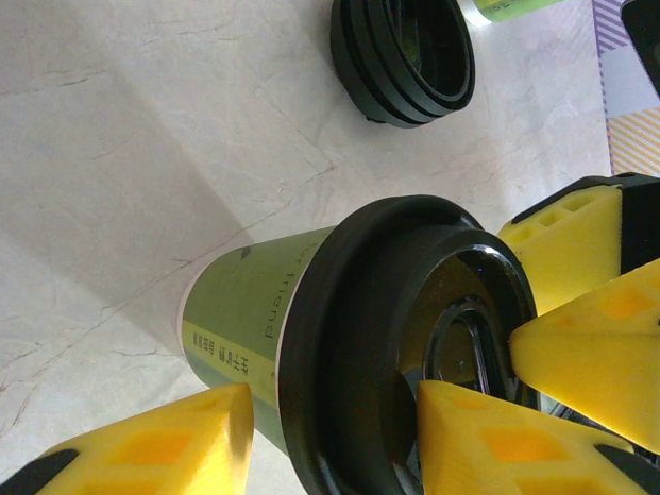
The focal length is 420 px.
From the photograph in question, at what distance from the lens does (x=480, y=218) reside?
13.09 inches

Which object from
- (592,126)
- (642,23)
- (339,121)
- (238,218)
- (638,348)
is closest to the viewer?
(638,348)

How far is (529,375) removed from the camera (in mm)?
115

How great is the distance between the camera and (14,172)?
0.141m

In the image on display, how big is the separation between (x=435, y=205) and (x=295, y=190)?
11.6 cm

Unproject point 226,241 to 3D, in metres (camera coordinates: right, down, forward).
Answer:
(-0.047, -0.003, 0.191)

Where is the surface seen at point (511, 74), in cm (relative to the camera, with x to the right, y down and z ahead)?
(16.3, -15.4, 37.1)

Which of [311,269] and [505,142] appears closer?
[311,269]

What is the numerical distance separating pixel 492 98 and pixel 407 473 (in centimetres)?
33.7

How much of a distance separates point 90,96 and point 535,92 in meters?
0.390

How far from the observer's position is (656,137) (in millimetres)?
553

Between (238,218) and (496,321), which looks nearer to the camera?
(496,321)

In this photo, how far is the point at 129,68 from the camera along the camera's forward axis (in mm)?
165

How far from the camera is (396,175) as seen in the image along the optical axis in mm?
268

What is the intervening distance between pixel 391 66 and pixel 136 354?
17.1 centimetres

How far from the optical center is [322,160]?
22.8 cm

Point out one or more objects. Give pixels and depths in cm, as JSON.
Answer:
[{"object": "glossy black lid", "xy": [355, 342], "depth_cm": 8.6}]

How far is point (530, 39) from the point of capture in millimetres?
398
